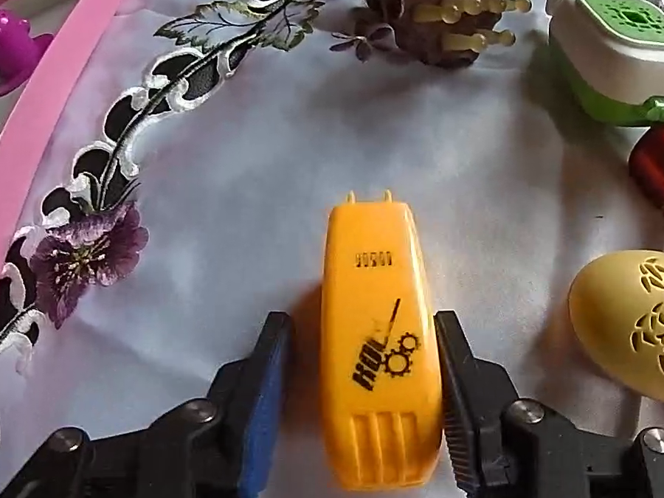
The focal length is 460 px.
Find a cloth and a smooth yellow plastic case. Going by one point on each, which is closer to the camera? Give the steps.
Cloth: at (233, 95), depth ≈ 18.0 cm
Smooth yellow plastic case: at (381, 361), depth ≈ 9.1 cm
Compare the depths: 9.1 < 18.0
Answer: smooth yellow plastic case
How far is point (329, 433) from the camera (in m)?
0.086
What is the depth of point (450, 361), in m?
0.096
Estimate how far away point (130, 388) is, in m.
0.120
